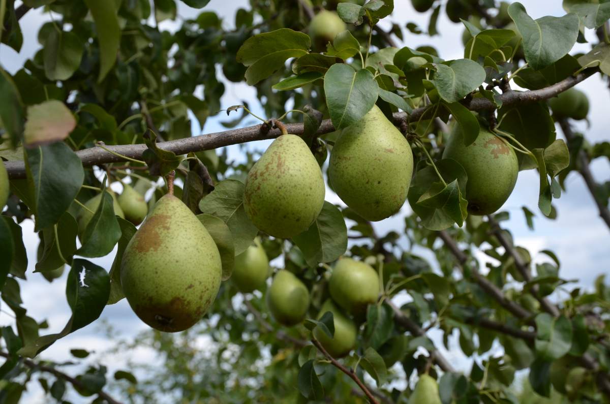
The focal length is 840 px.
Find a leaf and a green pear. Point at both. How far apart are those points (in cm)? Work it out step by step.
Leaf: pixel (79, 301), depth ≈ 56.8 cm
Green pear: pixel (171, 267), depth ≈ 55.3 cm
Gap in the image plane ≈ 6.9 cm
Depth gap = 56.8 − 55.3 = 1.5 cm
Straight-line distance = √(gap in the image plane² + depth gap²) = √(6.9² + 1.5²) = 7.1 cm
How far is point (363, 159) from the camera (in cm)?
59.8
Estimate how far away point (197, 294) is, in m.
0.56
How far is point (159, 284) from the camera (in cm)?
54.8
